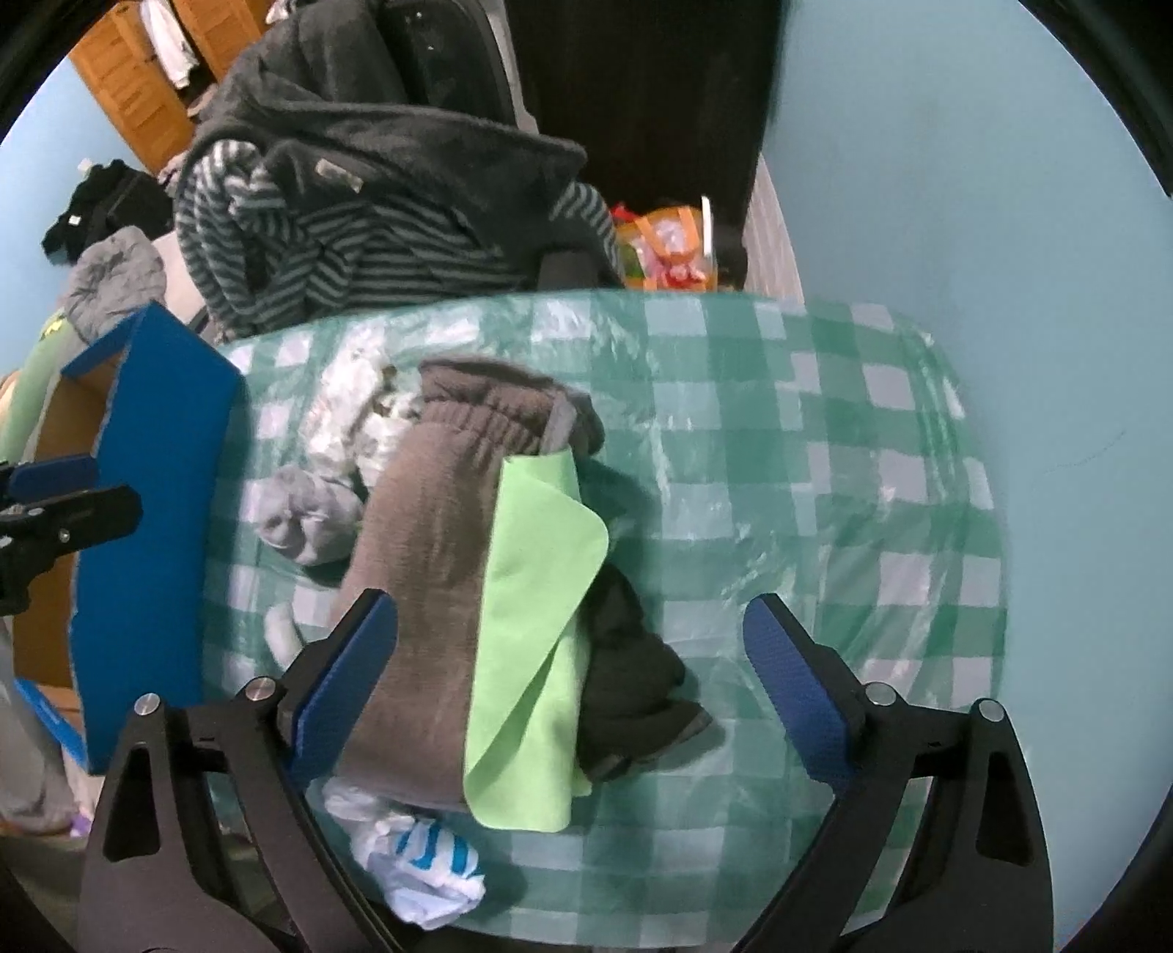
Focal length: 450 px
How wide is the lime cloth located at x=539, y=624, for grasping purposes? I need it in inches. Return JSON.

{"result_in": 1.7}

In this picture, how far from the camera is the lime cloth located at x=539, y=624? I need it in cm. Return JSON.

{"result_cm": 16.9}

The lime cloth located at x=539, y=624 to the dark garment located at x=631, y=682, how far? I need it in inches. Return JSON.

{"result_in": 1.8}

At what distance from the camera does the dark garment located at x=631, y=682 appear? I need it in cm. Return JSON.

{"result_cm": 16.8}

